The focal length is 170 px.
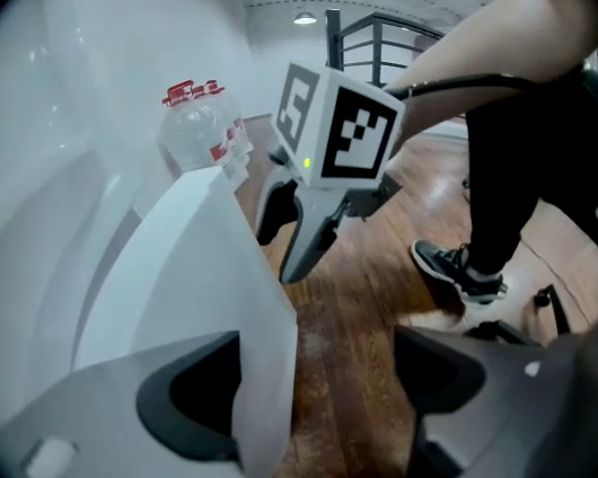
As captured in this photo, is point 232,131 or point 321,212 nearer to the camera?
point 321,212

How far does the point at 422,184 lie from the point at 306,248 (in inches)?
30.89

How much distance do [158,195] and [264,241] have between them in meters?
0.63

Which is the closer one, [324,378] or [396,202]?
[324,378]

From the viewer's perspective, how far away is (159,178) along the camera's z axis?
0.57m

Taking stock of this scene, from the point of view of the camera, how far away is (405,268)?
41.3 cm

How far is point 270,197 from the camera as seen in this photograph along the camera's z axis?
20.1 centimetres

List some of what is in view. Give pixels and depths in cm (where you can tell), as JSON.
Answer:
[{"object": "door", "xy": [225, 277]}, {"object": "shoe", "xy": [459, 273], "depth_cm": 30.0}]

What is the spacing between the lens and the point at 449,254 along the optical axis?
0.34 metres

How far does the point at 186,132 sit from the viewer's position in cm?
55.0

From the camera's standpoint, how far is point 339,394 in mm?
263

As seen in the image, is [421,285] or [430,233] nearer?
[421,285]

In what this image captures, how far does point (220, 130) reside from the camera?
2.094ft

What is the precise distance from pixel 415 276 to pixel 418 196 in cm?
38.5

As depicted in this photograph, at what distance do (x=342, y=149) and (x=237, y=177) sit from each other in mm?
831

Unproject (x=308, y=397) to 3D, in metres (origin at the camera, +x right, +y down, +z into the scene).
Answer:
(0.016, 0.328, 0.269)

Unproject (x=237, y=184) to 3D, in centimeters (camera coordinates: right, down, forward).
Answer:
(-31.0, -27.8, 81.7)

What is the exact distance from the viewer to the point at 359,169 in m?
0.10
